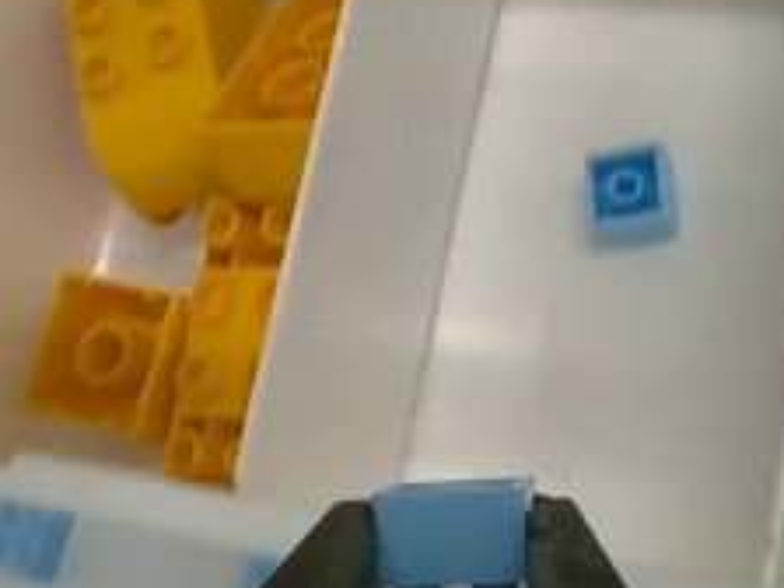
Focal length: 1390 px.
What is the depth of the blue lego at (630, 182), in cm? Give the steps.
True size ≈ 1.9 cm
Edge pixels: (628, 149), (635, 243)
Apparent size = √((635 - 628)² + (243 - 149)²) = 94 px
Depth = focal length · true size / apparent size = 1390 · 1.9 / 94 = 28.1 cm
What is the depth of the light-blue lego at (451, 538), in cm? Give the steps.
True size ≈ 1.1 cm
Edge pixels: (449, 481), (453, 586)
Apparent size = √((453 - 449)² + (586 - 481)²) = 105 px
Depth = focal length · true size / apparent size = 1390 · 1.1 / 105 = 14.6 cm
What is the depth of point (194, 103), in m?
0.277
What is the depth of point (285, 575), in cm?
12.0
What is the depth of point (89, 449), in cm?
30.4
